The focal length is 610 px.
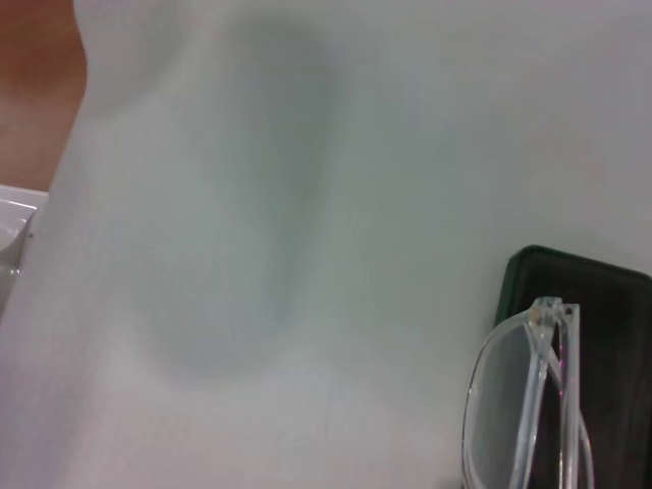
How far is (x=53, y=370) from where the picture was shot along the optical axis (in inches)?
10.52

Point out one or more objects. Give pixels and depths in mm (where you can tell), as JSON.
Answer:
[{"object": "clear glasses", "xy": [522, 401]}, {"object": "dark case", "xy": [611, 295], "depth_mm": 274}]

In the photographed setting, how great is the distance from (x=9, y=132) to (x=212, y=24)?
0.11 meters

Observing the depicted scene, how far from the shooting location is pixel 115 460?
0.850 feet

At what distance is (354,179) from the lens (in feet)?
0.98

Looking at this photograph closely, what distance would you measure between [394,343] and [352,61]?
0.14m

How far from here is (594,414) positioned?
0.26 meters

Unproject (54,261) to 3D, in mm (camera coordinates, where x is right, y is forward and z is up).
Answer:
(-125, 279, -7)

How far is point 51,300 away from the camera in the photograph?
27.5 centimetres

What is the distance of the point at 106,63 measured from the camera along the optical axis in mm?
307

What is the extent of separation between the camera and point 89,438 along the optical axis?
0.26 meters

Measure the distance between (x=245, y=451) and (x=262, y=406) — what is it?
0.02 meters

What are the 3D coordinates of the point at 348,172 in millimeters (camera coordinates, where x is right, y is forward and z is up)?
(8, 299, 36)

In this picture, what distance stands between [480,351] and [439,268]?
0.04 m

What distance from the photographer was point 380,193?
297 millimetres
